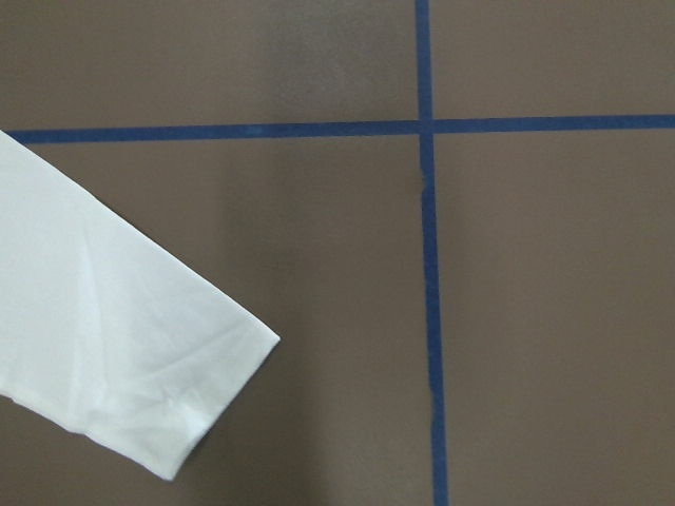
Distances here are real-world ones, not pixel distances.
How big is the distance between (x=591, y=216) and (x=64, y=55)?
0.392 meters

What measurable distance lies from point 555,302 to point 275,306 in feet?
0.635

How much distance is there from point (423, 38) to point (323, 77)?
7.7 cm

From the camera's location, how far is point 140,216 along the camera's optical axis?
1.123 feet

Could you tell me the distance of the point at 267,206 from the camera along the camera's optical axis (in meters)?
0.343

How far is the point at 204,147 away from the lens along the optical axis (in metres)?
0.345

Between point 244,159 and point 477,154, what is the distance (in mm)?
165

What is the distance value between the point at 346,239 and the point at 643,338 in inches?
8.52

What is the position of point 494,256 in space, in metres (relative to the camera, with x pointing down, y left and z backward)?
(0.004, -0.108, -0.340)

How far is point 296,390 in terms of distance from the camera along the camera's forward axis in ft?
1.096

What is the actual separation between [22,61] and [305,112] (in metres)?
0.208

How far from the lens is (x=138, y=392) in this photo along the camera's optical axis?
13.12 inches

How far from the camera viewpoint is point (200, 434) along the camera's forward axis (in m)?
0.332

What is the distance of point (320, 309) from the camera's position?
0.338 m

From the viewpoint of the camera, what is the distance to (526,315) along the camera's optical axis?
1.106 feet

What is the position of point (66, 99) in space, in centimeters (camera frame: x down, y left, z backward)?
(-10.9, 19.4, -34.8)

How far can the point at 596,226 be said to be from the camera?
0.341 meters

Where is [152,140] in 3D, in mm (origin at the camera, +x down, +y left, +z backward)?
(-79, 132, -346)
